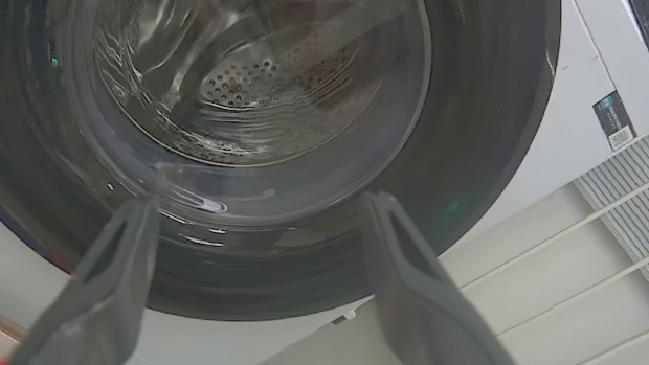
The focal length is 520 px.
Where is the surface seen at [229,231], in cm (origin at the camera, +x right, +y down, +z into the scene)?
(-9.6, 4.9, 50.7)

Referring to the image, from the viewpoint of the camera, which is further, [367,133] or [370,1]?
[367,133]

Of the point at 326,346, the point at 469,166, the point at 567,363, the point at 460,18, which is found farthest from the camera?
the point at 567,363

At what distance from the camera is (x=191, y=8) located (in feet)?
1.42

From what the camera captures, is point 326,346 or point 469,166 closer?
point 469,166

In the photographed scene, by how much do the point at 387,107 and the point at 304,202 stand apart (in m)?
0.13

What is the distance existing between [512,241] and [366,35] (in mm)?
1621

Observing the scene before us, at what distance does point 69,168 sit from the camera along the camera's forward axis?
43.5 cm

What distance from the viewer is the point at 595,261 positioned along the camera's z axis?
1.81m

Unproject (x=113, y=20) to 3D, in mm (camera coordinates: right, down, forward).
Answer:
(-178, -137, 416)

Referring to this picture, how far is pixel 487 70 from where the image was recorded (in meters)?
0.42

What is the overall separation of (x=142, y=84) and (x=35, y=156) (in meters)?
0.11

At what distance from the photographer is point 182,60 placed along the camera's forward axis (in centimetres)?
45.9

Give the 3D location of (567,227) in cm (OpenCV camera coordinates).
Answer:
(82.8, 15.4, 183.0)

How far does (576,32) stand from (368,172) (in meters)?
0.22

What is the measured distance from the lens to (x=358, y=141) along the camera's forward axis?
504mm

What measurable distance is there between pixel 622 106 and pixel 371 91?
246 millimetres

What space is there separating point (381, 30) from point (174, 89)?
0.645 feet

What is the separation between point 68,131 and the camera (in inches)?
16.96

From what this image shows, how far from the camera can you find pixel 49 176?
43.0 cm

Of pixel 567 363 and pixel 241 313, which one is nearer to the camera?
pixel 241 313

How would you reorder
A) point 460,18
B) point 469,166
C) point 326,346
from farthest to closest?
point 326,346
point 469,166
point 460,18

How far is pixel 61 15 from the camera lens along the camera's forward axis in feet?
1.26
